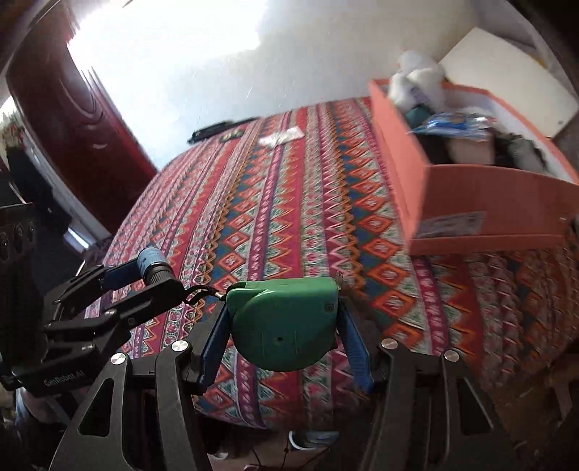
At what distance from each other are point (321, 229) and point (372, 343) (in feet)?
0.783

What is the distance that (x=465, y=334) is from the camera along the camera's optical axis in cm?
16.2

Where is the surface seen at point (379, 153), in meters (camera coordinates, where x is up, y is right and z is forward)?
(0.182, 0.185, 0.378)

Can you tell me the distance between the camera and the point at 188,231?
0.411m

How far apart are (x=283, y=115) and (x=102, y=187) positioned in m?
1.652

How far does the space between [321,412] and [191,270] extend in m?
0.282

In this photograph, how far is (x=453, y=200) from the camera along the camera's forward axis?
0.498ft

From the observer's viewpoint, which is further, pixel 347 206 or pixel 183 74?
pixel 183 74

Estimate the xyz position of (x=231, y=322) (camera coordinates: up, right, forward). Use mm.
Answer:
(-40, -28, 110)

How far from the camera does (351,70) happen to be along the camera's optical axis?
1.938 ft

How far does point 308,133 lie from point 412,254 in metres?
0.418

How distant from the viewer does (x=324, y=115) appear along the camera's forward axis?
0.569 meters

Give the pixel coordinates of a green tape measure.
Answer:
(286, 322)

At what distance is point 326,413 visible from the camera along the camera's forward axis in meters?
0.168

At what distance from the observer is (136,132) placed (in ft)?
2.688

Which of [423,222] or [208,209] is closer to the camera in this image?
[423,222]

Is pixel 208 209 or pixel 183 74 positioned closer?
pixel 208 209

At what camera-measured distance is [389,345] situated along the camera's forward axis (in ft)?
0.232

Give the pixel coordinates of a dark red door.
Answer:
(72, 126)
